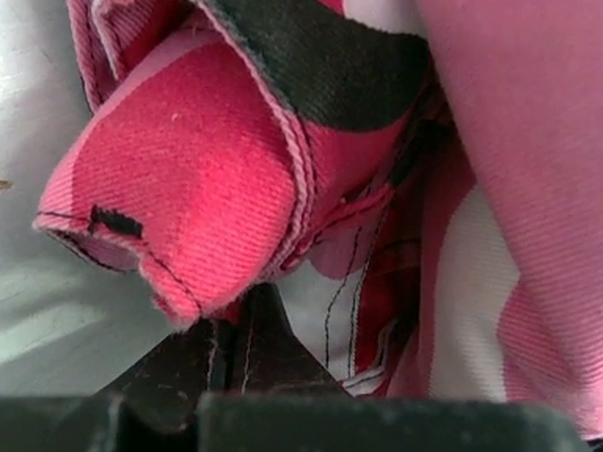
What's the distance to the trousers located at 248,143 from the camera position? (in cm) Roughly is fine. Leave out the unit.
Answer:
8
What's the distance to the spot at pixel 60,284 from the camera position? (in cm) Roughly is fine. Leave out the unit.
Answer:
11
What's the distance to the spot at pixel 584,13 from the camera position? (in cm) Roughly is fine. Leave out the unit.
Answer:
7
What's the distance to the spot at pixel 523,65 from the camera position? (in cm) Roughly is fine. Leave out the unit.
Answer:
7
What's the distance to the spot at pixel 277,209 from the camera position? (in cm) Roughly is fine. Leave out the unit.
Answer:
8
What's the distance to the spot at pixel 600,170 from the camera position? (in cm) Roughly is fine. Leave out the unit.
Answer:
7
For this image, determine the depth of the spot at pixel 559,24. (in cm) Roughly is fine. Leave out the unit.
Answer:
7
